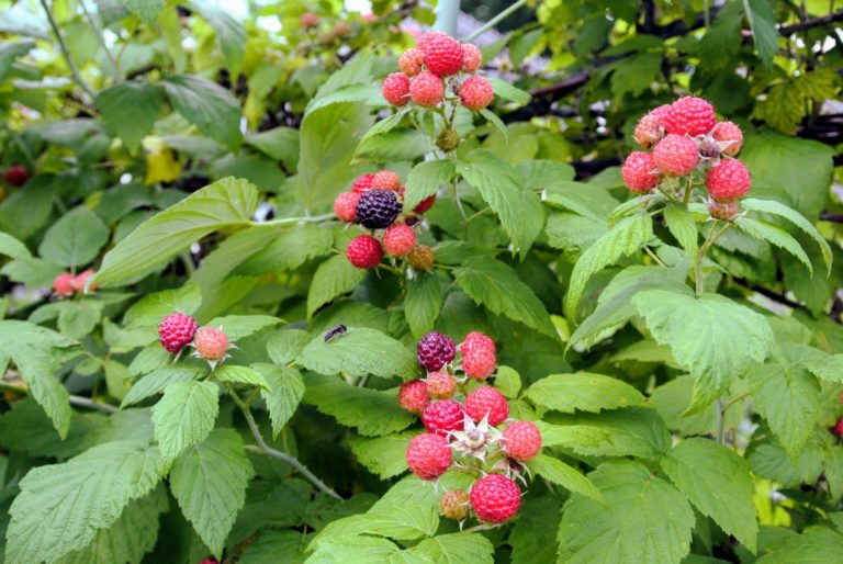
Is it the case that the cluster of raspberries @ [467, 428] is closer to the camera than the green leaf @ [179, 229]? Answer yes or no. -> yes
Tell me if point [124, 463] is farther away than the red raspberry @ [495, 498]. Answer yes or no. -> yes
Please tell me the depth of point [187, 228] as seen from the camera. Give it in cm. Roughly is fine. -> 39
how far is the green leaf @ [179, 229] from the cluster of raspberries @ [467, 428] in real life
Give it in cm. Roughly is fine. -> 15
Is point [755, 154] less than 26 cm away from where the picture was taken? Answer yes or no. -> no
